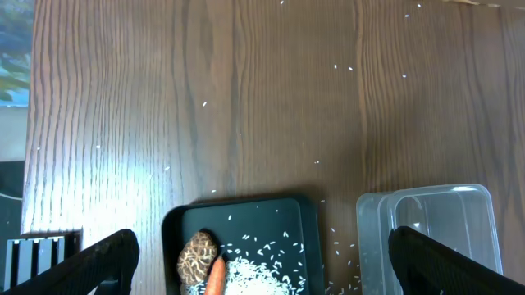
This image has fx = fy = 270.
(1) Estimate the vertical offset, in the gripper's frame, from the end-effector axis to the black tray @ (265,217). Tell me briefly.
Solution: You'd move 17.1 centimetres down.
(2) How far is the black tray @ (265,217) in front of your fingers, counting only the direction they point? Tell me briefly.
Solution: Around 21.2 centimetres forward.
